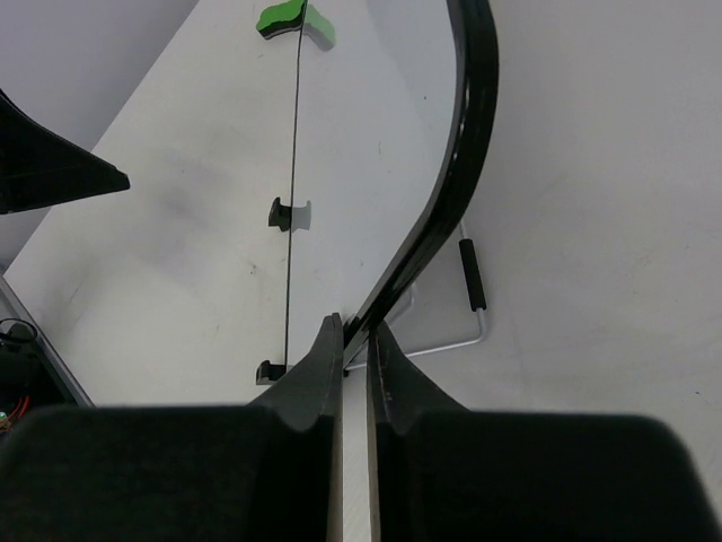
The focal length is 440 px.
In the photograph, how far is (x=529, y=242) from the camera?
0.303 metres

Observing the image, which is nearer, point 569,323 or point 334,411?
point 334,411

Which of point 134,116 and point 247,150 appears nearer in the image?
point 247,150

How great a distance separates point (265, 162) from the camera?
477 mm

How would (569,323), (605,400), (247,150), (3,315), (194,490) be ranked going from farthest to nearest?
(3,315), (247,150), (569,323), (605,400), (194,490)

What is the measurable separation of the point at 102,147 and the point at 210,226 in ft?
1.183

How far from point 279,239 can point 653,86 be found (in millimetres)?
321

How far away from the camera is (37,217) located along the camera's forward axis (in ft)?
2.369

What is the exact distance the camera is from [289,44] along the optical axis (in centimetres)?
55.2

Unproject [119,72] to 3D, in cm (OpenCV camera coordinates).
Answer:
(-41.1, -34.5, 73.6)

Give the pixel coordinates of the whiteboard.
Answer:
(367, 158)

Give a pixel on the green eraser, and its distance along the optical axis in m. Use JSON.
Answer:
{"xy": [291, 23], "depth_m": 0.548}

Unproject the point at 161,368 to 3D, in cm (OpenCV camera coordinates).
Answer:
(-19.4, 8.9, 42.5)

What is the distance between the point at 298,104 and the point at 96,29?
1.495 feet

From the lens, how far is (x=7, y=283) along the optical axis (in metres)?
0.653

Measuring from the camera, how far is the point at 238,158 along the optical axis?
501mm

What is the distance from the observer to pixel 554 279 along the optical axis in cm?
28.6

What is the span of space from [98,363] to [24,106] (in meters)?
0.457

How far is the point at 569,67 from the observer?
1.133 feet
